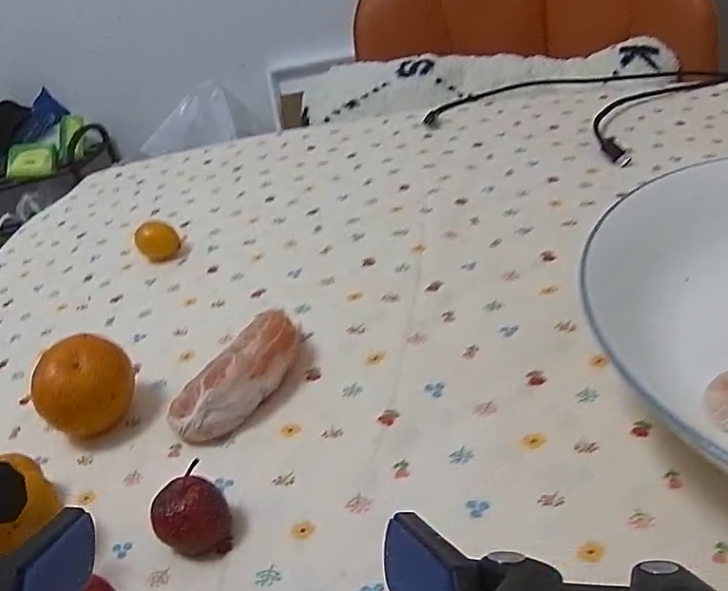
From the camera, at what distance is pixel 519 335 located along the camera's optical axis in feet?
0.897

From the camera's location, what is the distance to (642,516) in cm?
19.1

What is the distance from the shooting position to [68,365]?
260mm

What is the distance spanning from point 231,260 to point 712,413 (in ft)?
0.867

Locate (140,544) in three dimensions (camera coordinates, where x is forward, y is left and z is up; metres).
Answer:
(0.218, 0.073, -0.083)

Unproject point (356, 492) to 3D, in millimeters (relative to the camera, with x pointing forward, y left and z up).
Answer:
(223, 1, -63)

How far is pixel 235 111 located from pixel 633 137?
134.7 centimetres

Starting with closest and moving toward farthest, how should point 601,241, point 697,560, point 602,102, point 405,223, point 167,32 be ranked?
point 697,560 → point 601,241 → point 405,223 → point 602,102 → point 167,32

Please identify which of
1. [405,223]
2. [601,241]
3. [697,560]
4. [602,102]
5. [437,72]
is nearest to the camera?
[697,560]

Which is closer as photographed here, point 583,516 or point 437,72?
point 583,516

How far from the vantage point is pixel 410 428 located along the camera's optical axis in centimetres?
24.4

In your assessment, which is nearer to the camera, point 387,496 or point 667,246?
point 387,496

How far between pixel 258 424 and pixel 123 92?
1803 mm

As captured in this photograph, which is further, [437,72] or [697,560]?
[437,72]

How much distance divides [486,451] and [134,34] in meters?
1.811

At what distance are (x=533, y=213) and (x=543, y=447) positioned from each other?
0.546ft

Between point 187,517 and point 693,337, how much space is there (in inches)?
7.43

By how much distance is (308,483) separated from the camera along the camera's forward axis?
0.757 ft

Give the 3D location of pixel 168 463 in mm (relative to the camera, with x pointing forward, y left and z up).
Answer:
(252, 72, -62)

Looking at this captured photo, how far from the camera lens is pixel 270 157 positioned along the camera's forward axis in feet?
1.718

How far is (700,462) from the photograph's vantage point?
0.203 meters

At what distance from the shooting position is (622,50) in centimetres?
72.8

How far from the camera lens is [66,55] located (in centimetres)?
178.9
